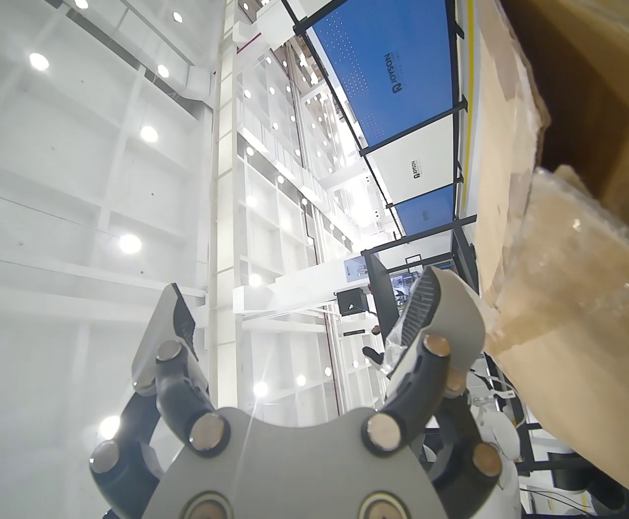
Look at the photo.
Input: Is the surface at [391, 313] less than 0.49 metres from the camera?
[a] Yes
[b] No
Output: b
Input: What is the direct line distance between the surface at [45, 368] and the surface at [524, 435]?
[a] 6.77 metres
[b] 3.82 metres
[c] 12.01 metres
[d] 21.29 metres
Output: b
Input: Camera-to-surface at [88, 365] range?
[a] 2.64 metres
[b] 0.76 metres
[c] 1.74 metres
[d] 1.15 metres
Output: a
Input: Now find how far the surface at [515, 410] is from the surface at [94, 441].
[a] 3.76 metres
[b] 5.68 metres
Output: a
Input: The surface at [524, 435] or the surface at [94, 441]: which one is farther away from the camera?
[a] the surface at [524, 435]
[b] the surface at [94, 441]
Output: b
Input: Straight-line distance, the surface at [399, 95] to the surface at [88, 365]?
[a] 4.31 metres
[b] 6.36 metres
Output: a
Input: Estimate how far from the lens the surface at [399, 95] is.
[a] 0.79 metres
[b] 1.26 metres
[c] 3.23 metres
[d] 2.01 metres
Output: d
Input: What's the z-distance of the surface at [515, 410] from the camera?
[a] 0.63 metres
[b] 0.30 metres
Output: a
